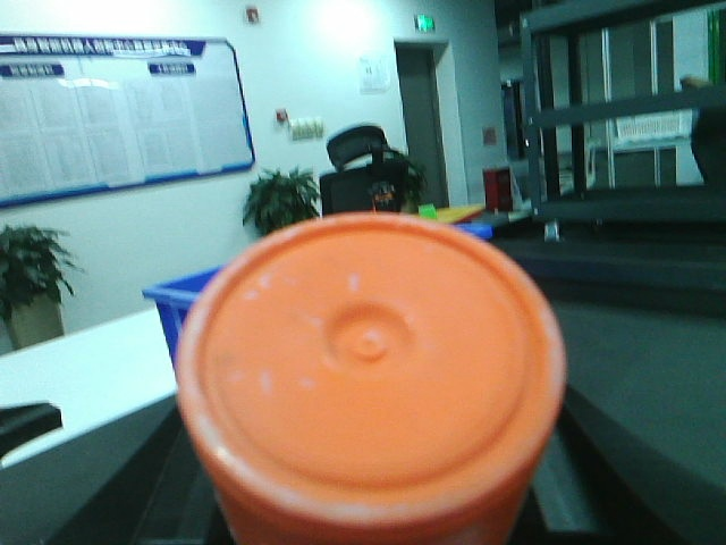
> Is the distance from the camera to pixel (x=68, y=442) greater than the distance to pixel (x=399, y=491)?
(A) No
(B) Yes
B
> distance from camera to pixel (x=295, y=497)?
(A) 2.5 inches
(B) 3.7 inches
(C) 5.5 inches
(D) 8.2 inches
A
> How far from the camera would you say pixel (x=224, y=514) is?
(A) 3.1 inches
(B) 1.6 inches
A
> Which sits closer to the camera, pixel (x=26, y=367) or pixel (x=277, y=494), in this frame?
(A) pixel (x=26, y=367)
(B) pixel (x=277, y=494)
B
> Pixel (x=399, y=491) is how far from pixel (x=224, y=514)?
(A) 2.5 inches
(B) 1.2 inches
B
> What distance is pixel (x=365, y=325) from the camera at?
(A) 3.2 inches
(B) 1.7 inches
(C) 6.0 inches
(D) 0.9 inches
A
